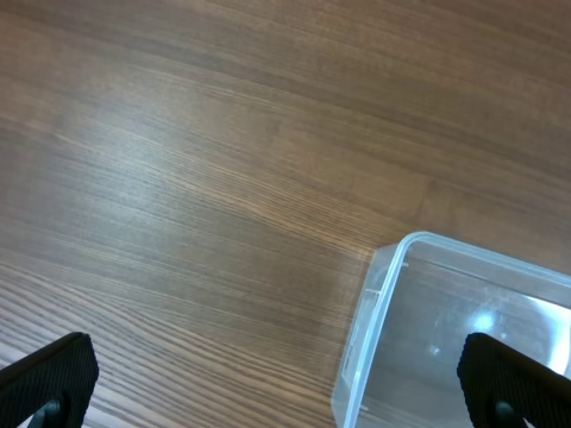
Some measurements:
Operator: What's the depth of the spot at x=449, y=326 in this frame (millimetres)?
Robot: 377mm
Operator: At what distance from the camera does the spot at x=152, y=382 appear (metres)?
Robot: 0.352m
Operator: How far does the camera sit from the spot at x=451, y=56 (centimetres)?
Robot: 40.7cm
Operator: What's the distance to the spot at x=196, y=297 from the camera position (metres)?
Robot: 0.362m
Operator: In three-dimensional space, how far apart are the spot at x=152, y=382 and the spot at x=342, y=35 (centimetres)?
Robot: 38.9cm
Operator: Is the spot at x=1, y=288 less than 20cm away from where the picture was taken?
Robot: no
